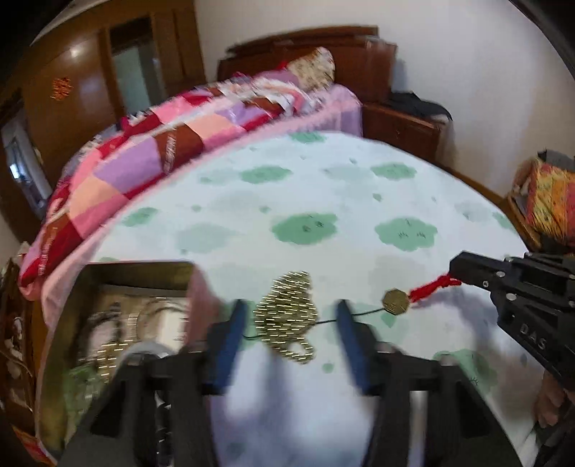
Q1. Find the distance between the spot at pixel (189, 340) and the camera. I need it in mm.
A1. 110mm

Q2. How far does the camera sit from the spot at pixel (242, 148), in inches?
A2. 13.8in

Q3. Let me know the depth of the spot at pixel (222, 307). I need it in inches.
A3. 6.7in

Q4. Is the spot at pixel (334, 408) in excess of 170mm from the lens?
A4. No

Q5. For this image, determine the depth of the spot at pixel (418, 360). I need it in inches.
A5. 2.7in

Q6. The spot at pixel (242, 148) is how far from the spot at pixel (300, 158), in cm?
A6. 11.6cm

